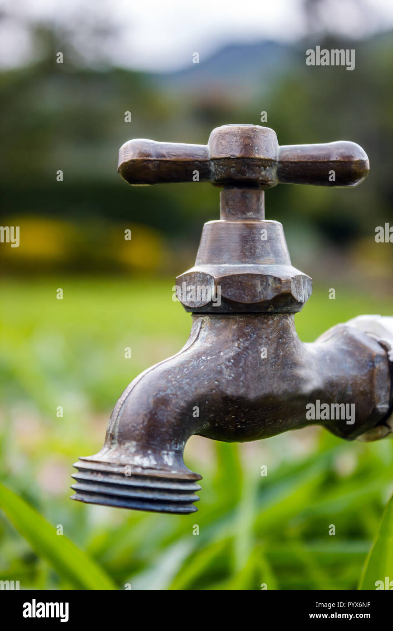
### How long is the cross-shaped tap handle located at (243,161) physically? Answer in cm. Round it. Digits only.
5

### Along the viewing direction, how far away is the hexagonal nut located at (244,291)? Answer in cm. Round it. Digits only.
22

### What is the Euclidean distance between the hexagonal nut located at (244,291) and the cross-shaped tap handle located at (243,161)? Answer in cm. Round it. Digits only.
3

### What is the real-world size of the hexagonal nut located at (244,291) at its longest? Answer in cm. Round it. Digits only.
3

